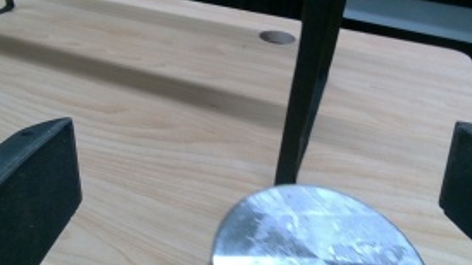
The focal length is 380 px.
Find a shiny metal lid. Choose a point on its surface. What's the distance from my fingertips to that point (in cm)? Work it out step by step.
Where the fingertips would meet: pixel (254, 133), depth ≈ 11.2 cm
Shiny metal lid: pixel (302, 238), depth ≈ 9.7 cm
Forward = object depth − fingertip depth = 9.7 − 11.2 = -1.5 cm
Right of the fingertips ≈ 1.1 cm
Down from the fingertips ≈ 2.6 cm
Distance = √(forward² + right² + down²) = √((-1.5)² + 1.1² + 2.6²) = 3.2 cm
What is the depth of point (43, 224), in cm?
7.6
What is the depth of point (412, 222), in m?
0.239
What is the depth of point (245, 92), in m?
0.371
